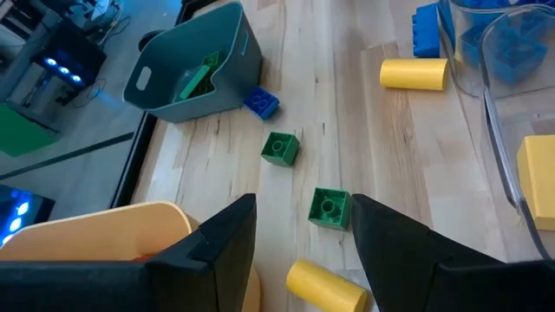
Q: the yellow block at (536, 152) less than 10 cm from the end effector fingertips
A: no
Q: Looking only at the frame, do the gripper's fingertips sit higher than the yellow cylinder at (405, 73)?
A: no
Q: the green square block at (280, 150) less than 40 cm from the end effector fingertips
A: yes
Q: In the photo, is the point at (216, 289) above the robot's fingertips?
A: no
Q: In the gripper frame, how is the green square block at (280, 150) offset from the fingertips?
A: 1.0 cm to the left / 4.5 cm down / 20.5 cm forward
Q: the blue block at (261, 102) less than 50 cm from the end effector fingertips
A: yes
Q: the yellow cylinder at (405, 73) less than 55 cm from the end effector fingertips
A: yes
